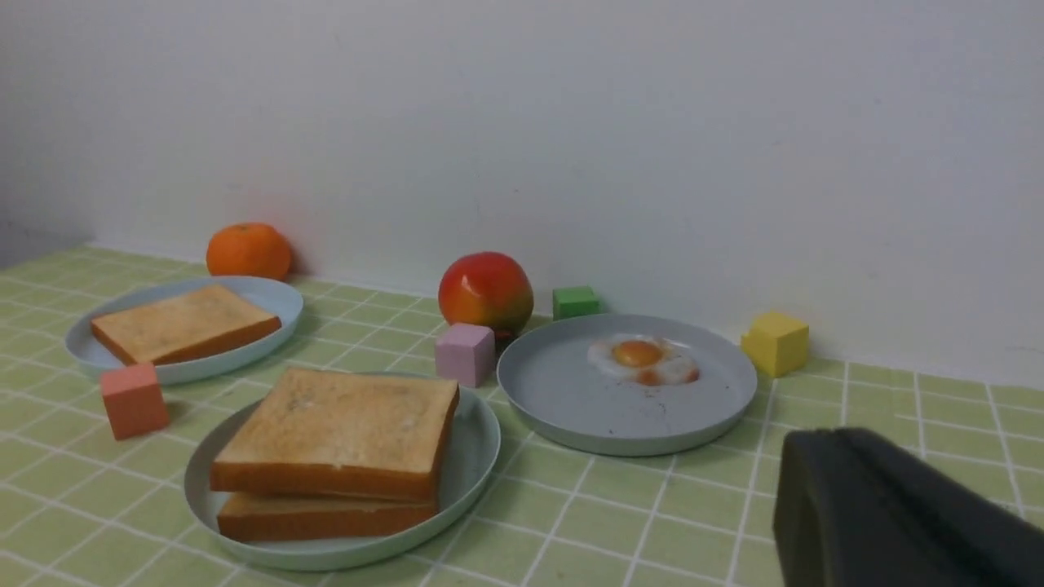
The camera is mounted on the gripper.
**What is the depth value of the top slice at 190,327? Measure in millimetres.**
608mm

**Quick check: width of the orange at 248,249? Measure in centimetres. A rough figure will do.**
5cm

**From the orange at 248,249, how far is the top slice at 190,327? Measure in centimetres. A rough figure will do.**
14cm

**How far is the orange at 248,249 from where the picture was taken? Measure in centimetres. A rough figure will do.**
73cm

